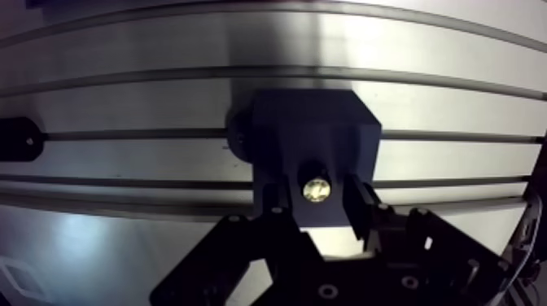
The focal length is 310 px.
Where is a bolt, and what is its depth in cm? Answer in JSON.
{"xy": [316, 190], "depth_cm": 17.7}
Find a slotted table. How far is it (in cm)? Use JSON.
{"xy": [422, 58], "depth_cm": 21.3}
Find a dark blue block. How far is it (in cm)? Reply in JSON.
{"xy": [313, 134], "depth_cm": 17.0}
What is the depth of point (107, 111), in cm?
23.9
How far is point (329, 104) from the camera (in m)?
0.196
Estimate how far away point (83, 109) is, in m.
0.238
